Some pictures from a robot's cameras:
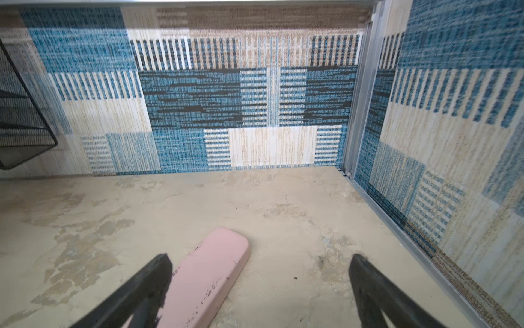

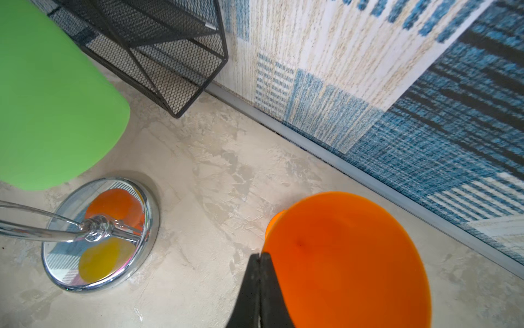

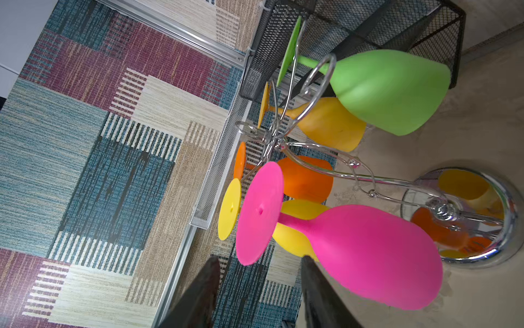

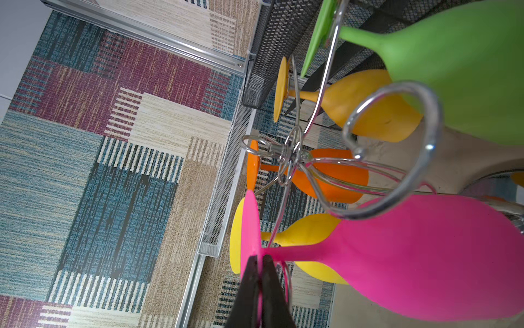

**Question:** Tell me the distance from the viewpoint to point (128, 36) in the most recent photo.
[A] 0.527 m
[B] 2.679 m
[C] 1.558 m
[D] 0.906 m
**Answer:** A

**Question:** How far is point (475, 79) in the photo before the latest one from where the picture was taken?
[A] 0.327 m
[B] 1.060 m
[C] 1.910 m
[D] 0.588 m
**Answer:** A

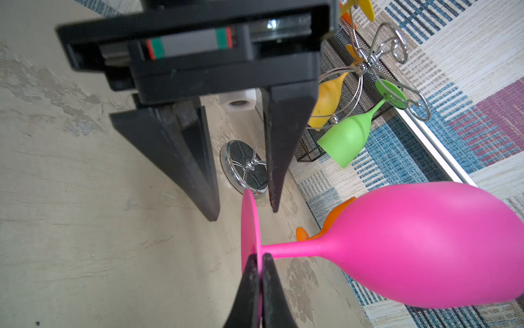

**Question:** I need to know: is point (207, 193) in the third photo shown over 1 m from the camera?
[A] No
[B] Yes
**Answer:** A

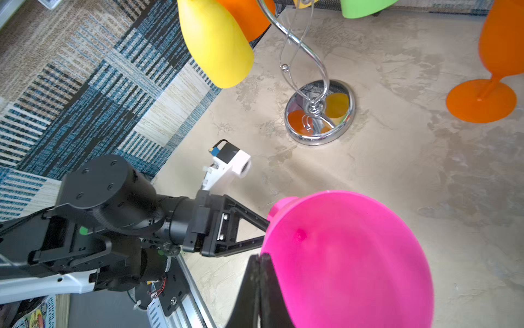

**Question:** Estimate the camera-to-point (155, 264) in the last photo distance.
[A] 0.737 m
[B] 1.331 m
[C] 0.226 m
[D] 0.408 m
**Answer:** D

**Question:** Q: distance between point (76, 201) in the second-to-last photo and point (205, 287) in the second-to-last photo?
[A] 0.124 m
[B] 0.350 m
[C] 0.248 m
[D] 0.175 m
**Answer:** D

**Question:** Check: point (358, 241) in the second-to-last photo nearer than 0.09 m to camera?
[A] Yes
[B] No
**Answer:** B

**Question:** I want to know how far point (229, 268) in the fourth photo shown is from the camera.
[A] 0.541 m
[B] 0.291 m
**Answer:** A

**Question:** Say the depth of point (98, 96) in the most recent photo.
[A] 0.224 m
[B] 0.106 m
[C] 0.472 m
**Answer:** C

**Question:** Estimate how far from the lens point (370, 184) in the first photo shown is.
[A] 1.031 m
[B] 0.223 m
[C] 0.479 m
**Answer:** C

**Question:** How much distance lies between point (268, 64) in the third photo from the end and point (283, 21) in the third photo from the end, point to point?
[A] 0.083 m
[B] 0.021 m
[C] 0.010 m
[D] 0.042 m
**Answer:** A

